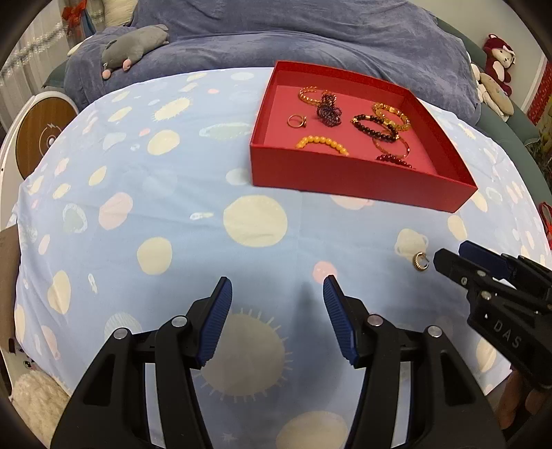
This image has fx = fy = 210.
Tell me how far it is between pixel (437, 324) and pixel (206, 324). Measure in inches. 7.3 inches
Could you work out the distance between pixel (444, 297) and pixel (328, 168) (inches)? 6.4 inches
For this image, determine the depth of pixel (304, 248). Measure in inches. 6.5 inches
Which is the more distant of pixel (206, 324) and pixel (328, 168)? Pixel (328, 168)
Find the distance between pixel (328, 239) and the camera. Measure in inches. 6.7 inches
Is pixel (444, 297) nearer than 10 inches to the camera or not? Return a boolean. True
Guess how far pixel (437, 324) is from the lens. Measure in inches. 5.1 inches
Camera-to-pixel (225, 340) range (inches)? 5.0 inches
